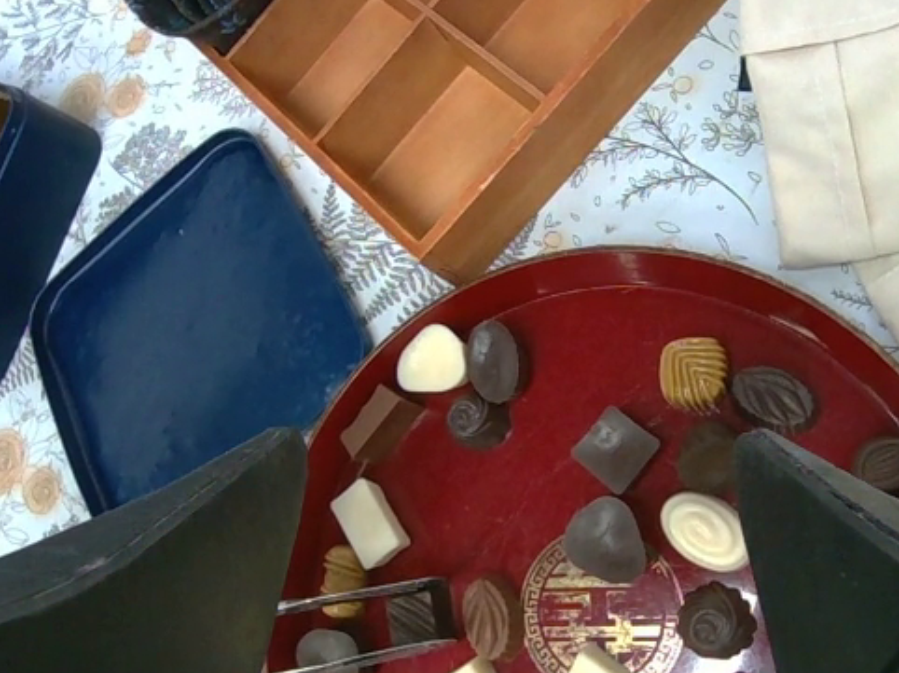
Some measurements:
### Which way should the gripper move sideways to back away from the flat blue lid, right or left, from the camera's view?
right

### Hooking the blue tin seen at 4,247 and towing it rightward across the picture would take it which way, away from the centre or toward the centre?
toward the centre

